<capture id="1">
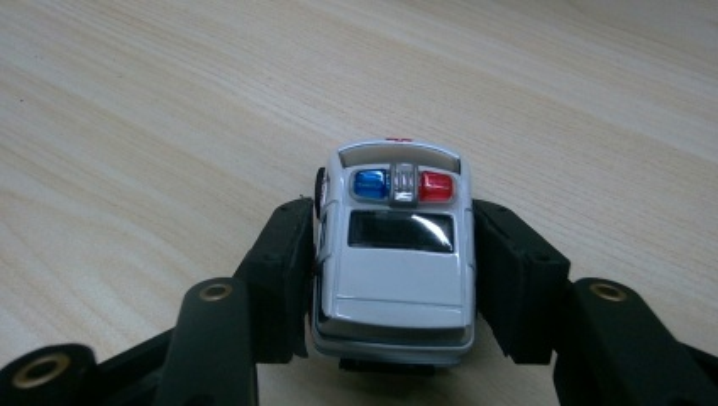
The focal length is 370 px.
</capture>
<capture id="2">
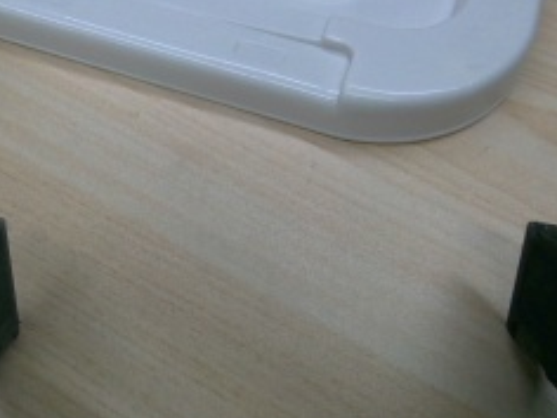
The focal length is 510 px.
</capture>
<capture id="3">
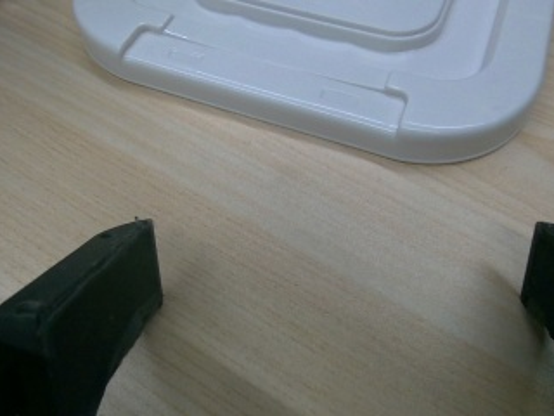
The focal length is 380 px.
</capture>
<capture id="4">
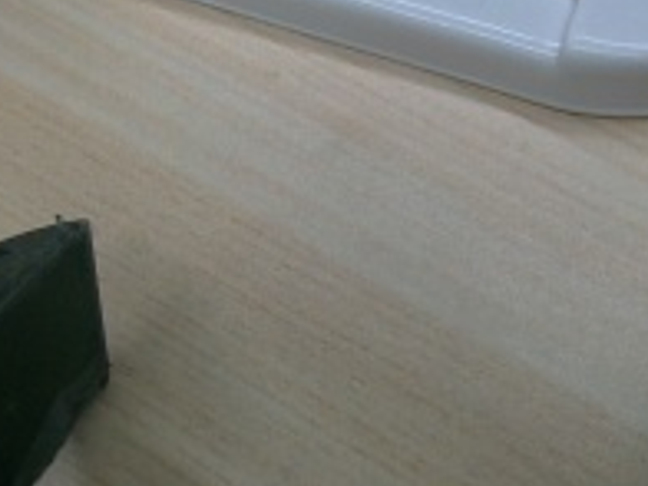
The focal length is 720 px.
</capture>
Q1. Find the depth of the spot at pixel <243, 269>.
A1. 10.5 centimetres.

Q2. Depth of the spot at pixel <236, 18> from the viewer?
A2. 12.4 centimetres.

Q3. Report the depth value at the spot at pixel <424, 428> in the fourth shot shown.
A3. 9.4 centimetres.

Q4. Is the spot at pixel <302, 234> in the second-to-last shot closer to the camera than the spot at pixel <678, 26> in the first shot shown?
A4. Yes.

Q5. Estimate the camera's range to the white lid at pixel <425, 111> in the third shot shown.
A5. 10.5 centimetres.

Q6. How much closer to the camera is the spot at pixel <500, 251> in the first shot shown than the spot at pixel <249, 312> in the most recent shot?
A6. 2.7 centimetres.

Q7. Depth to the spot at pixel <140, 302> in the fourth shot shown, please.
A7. 10.4 centimetres.

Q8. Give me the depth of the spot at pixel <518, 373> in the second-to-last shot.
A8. 8.4 centimetres.

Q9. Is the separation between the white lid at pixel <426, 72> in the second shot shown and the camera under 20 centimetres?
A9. Yes.

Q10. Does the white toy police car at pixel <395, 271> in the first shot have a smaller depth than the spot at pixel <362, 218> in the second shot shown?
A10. Yes.

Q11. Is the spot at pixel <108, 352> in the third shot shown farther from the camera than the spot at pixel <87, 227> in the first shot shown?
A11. No.

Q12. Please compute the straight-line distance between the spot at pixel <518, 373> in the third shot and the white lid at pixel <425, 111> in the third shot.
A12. 7.2 centimetres.

